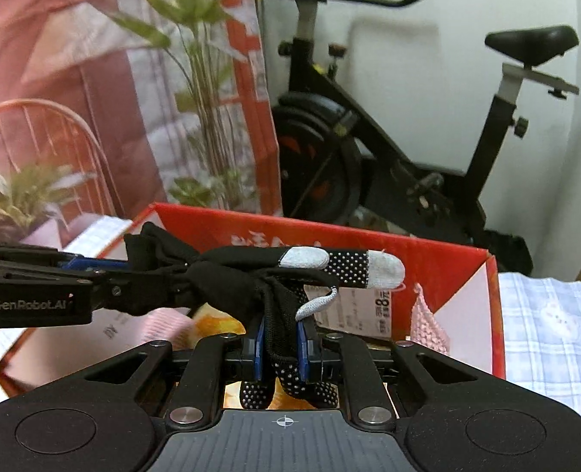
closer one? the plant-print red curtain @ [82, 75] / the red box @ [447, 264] The red box, it seems.
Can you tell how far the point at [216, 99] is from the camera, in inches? 28.3 inches or so.
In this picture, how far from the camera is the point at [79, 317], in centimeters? I'd say 11.7 centimeters.
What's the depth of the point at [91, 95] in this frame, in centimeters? Close to 47.8 centimeters.
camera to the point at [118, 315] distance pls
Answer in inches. It's 9.8 inches away.
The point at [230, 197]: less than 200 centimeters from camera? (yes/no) Yes
